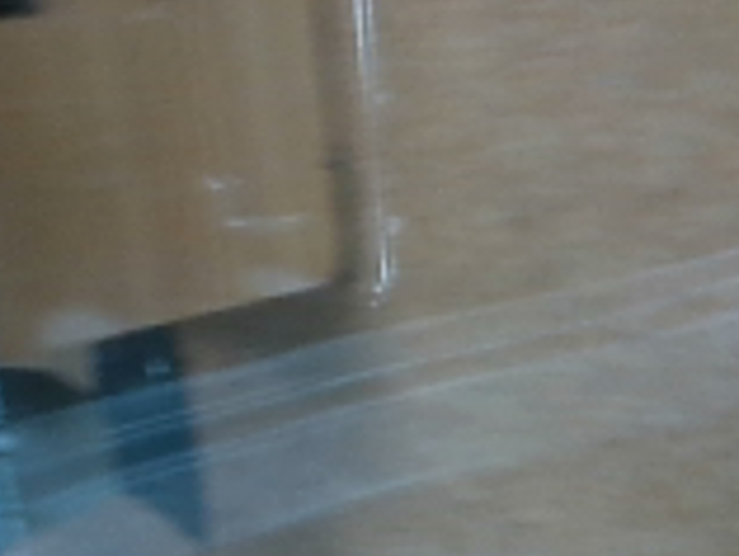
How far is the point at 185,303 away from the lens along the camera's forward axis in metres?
0.197

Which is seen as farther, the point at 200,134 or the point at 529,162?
the point at 200,134

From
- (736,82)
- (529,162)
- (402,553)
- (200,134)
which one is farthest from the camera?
(402,553)

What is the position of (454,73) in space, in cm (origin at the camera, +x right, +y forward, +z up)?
(1.0, 17.9, 2.5)

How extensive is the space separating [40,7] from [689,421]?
9.3 cm

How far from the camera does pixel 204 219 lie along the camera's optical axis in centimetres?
19.6

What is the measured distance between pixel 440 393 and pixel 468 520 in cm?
1.9

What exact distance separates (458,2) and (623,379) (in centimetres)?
4.9

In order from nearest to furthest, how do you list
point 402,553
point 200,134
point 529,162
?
point 529,162
point 200,134
point 402,553

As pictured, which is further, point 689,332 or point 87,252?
point 87,252

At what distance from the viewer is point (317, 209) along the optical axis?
0.204 m

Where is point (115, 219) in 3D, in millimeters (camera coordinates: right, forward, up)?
(-34, 190, 8)

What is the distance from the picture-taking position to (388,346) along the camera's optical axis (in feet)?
0.688

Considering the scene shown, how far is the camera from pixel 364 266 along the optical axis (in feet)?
0.682

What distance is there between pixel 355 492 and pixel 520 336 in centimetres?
6.1

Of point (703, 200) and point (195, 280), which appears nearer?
point (703, 200)

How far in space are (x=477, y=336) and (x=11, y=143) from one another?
2.55 inches

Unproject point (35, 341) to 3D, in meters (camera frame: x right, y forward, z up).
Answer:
(-0.044, 0.188, -0.008)

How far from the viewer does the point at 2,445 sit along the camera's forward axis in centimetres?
16.5

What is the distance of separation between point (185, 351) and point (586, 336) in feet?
0.291

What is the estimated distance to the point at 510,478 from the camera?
19.0 cm

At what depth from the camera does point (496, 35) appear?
16.9cm

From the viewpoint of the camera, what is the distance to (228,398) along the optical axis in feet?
0.800
